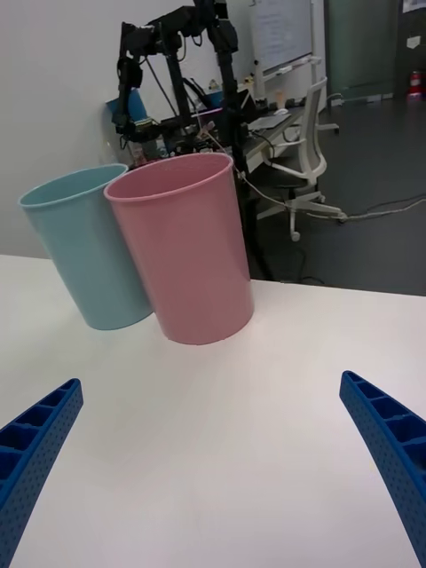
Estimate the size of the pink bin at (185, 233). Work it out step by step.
True size ~ 26.6 cm
Edges: (165, 159), (201, 343)
Size in the image = sqrt((201 - 165)**2 + (343 - 159)**2) = 187 px
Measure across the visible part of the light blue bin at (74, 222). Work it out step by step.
True size ~ 26.1 cm
Edges: (71, 173), (97, 328)
Size in the image = sqrt((97 - 71)**2 + (328 - 173)**2) = 157 px
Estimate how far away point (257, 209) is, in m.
2.828
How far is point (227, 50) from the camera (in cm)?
81.5
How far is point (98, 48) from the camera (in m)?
1.830
